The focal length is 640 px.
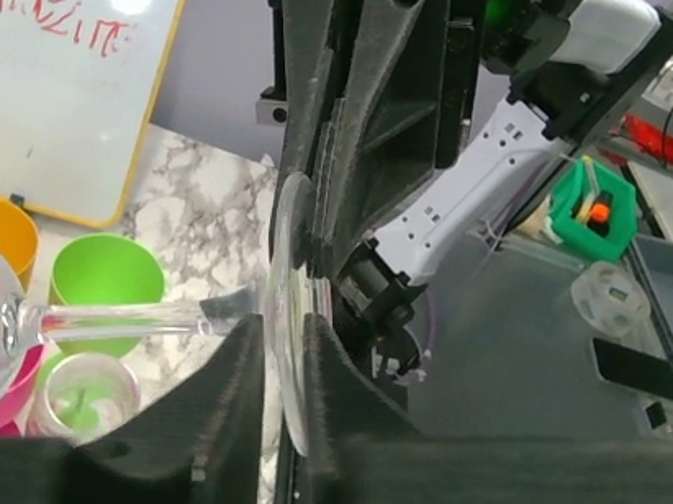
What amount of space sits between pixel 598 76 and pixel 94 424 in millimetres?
468

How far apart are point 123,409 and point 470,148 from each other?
0.372 m

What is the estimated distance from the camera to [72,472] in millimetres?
33

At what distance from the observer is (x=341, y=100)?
0.589ft

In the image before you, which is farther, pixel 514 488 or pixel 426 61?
pixel 426 61

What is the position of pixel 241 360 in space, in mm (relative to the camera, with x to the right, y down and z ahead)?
(-17, 19, 111)

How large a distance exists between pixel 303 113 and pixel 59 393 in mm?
311

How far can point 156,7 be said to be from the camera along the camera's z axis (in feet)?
2.121

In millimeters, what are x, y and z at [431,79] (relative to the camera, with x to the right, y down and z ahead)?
(30, -55, 206)

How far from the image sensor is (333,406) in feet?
0.297

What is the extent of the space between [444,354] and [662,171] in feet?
3.166

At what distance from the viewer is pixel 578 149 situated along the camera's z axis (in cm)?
57.1

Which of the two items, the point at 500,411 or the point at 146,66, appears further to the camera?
the point at 500,411

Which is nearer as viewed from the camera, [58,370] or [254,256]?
[58,370]

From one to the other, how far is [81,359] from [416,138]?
29.2cm

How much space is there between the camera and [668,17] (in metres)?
0.494

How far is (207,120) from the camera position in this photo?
91.0 cm

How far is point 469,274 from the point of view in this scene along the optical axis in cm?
93.3

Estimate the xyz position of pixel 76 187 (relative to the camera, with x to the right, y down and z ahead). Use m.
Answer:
(-0.273, -0.068, 0.662)

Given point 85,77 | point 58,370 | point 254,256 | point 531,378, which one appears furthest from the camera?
point 531,378

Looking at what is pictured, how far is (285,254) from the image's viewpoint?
0.515ft

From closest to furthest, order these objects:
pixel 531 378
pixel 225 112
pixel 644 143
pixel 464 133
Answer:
1. pixel 464 133
2. pixel 531 378
3. pixel 225 112
4. pixel 644 143

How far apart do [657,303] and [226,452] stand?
2.754 meters
